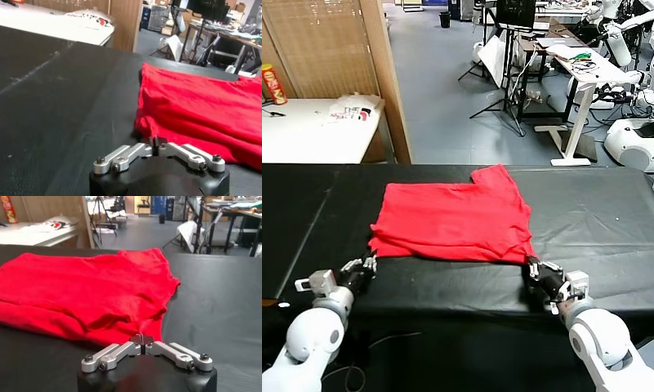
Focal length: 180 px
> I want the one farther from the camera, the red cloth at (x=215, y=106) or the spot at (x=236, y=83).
the spot at (x=236, y=83)
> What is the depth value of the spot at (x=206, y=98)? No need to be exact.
about 0.36 meters
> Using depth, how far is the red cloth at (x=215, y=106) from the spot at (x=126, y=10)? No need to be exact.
about 0.87 meters
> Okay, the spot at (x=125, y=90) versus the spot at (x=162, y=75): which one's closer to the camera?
the spot at (x=125, y=90)
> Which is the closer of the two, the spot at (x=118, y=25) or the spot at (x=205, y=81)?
the spot at (x=205, y=81)
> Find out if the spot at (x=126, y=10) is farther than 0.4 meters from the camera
yes
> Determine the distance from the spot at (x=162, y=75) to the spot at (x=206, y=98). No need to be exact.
about 0.12 meters
